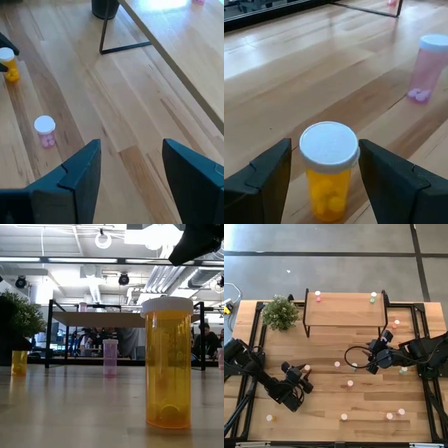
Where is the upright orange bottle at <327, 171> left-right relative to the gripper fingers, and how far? Left: 3 millimeters.
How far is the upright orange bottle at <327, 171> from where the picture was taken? 81 millimeters.
